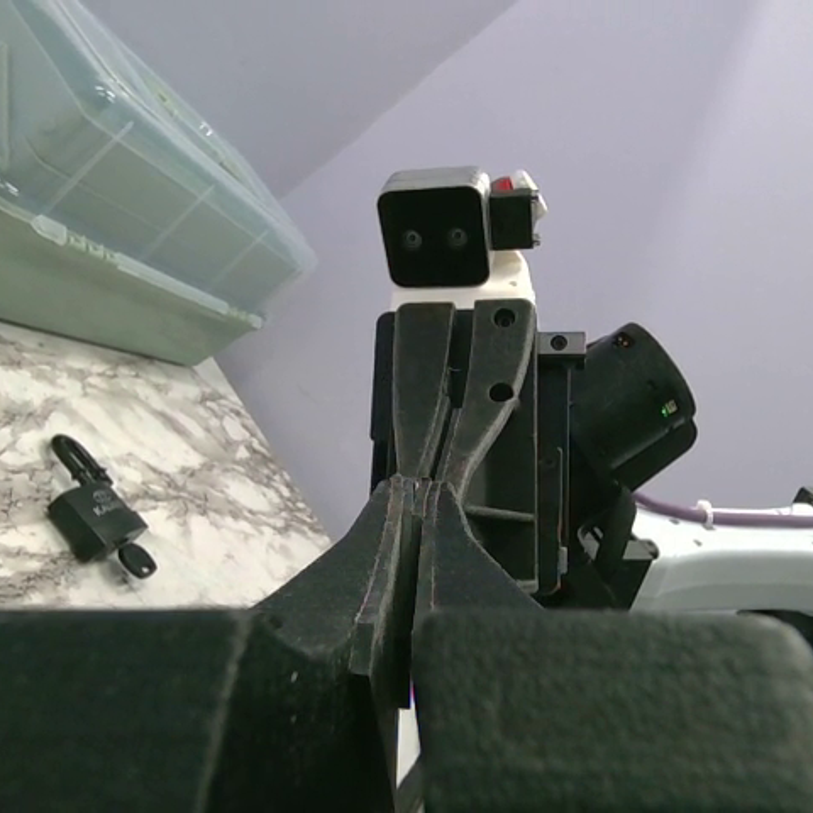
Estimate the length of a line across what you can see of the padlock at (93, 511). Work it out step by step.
Real span ≈ 4.5 cm
Endpoints: (63, 536), (116, 494)
Apparent span = √((116 - 63)² + (536 - 494)²) = 68 px
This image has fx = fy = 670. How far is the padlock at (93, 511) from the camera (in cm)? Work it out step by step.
Depth = focal length · real span / apparent span = 670 · 4.5 / 68 = 44.3 cm
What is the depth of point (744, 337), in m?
0.807
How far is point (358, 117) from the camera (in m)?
0.945
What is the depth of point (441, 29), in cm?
90.3
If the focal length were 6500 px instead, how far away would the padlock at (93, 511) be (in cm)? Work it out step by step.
Depth = focal length · real span / apparent span = 6500 · 4.5 / 68 = 430.1 cm
